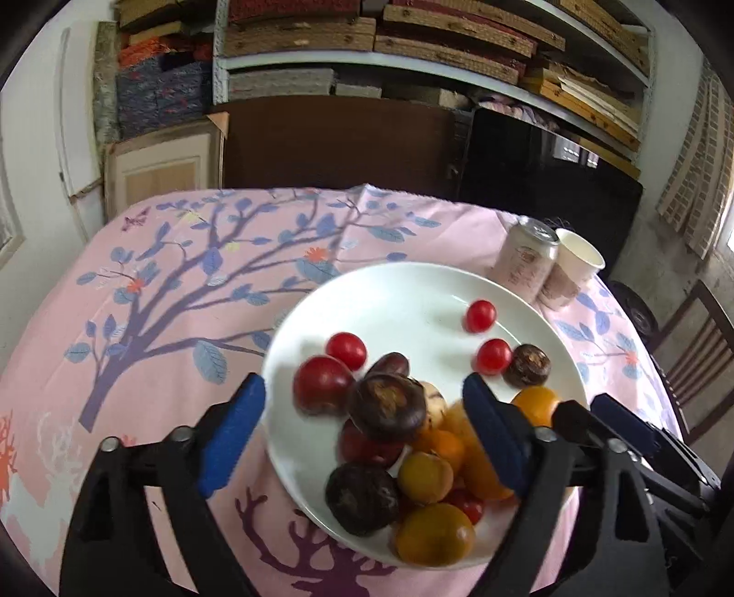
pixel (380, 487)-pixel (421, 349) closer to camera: pixel (380, 487)
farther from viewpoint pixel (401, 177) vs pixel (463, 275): pixel (401, 177)
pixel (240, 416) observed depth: 0.085 meters
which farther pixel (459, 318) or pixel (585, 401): pixel (459, 318)
